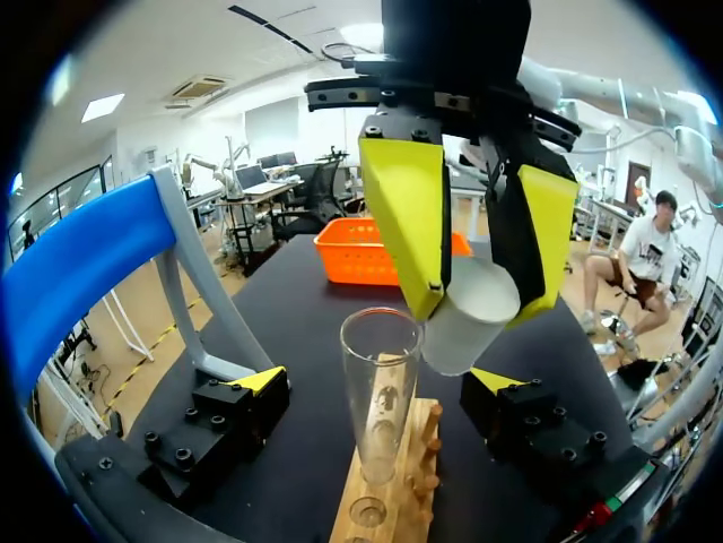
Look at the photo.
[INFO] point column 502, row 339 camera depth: 32.2 cm.
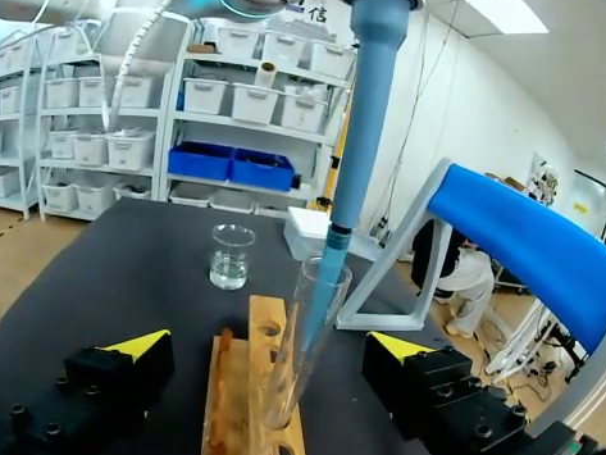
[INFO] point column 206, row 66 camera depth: 175.6 cm.
